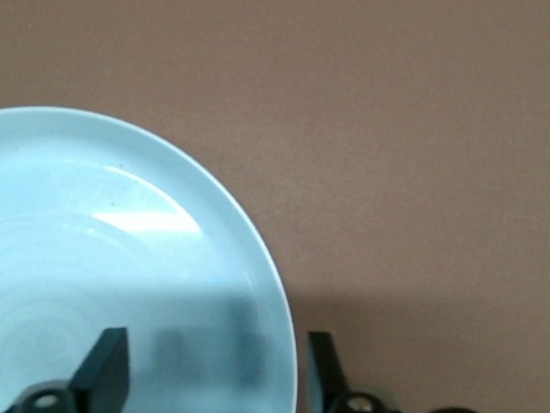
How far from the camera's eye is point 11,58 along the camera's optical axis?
20.0 cm

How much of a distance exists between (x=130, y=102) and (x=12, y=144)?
0.156 ft

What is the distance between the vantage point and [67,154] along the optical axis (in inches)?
7.47

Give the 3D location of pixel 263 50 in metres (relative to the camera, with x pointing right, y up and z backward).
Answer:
(-0.005, 0.064, -0.206)

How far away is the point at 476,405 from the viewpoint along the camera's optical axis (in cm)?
19.7

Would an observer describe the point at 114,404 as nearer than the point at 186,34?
Yes

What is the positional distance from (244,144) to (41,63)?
0.297ft

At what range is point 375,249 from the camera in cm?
20.0

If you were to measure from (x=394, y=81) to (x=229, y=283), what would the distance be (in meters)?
0.105

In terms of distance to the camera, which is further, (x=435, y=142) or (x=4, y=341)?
(x=435, y=142)

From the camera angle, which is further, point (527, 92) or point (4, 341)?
point (527, 92)

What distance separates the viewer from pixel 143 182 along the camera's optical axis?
0.628ft

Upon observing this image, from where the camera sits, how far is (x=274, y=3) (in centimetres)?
20.8

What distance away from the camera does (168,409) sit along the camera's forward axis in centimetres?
18.7

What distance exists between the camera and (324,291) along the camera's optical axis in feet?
0.649

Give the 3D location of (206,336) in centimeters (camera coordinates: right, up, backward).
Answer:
(-2.6, -4.8, -19.0)

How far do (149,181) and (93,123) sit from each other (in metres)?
0.030
